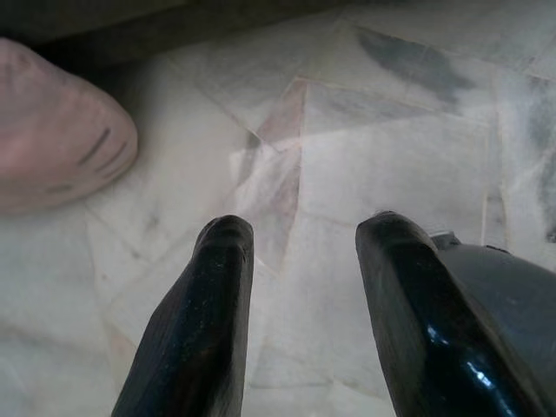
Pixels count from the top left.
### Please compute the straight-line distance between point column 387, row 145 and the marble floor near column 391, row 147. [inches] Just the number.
0.3

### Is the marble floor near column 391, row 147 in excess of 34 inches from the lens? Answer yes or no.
No.

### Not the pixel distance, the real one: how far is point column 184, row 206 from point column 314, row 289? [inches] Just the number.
11.3

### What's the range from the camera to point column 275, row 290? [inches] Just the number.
25.2

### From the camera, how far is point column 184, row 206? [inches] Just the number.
26.4

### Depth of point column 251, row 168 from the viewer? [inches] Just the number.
25.7

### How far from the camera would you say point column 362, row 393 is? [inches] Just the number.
24.5

